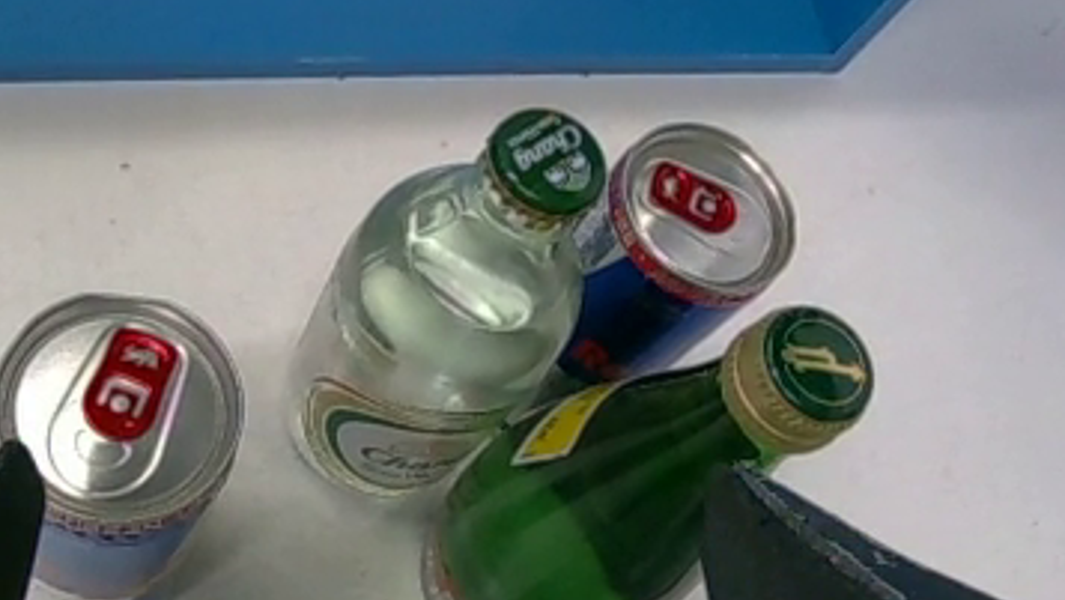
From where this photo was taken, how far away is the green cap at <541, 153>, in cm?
25.5 cm.
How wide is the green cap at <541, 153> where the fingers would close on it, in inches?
1.1 in.
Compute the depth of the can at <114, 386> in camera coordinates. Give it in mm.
242 mm.
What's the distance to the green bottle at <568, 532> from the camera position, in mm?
294 mm.
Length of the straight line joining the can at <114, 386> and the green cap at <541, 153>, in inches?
4.1 in.
